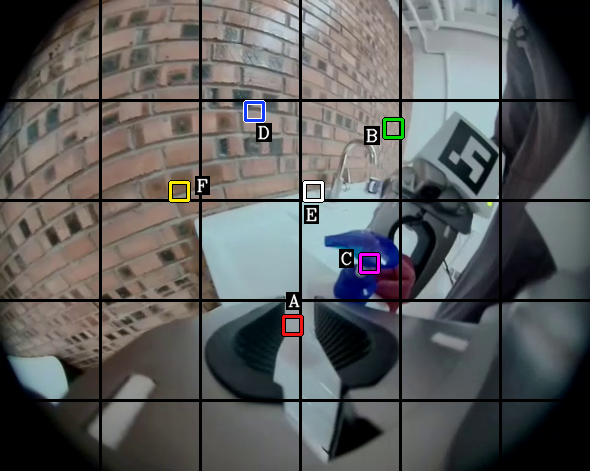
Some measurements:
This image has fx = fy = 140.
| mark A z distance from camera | 8 inches |
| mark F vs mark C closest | Mark C |
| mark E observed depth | 22 inches |
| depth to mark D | 11 inches |
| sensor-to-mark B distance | 31 inches |
